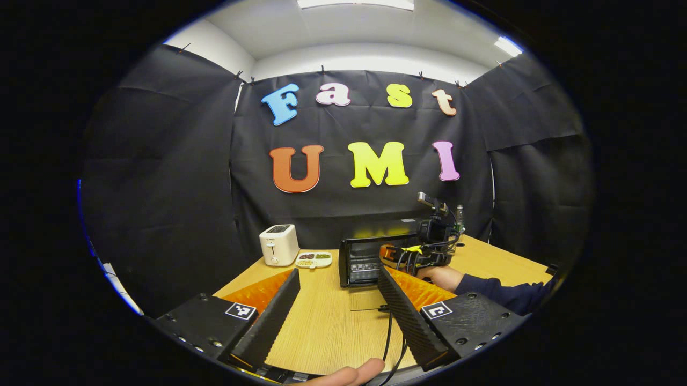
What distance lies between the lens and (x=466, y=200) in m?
0.867

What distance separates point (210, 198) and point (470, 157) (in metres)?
1.520

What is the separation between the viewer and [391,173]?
2.864 feet

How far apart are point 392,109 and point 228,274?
1.427 metres

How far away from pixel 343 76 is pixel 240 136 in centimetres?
78.2

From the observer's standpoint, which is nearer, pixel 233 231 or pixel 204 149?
pixel 204 149

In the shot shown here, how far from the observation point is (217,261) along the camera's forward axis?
64.7 centimetres

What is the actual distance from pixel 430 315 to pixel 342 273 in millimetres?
412

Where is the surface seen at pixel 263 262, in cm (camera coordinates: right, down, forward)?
(-32.4, 30.8, 61.3)

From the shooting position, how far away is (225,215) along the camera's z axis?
75.2 centimetres

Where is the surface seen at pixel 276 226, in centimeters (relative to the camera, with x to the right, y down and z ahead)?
(-28.1, 14.5, 70.1)

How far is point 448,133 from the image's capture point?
87.3 cm

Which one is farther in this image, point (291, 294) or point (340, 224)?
point (340, 224)

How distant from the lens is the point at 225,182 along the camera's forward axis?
0.764 metres

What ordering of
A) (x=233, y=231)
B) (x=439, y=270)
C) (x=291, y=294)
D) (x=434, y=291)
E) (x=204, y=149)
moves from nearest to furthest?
(x=434, y=291)
(x=291, y=294)
(x=439, y=270)
(x=204, y=149)
(x=233, y=231)

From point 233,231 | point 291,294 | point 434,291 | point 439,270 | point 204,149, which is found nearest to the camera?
point 434,291

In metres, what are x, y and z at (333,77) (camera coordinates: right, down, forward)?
(-0.052, -0.882, 0.852)

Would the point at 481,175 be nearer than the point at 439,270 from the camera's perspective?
No

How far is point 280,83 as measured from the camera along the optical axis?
83.7 cm

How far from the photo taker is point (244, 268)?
813 millimetres

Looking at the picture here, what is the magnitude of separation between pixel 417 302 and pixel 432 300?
0.41 inches

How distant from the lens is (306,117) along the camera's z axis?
860 millimetres

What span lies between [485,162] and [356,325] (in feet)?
3.993
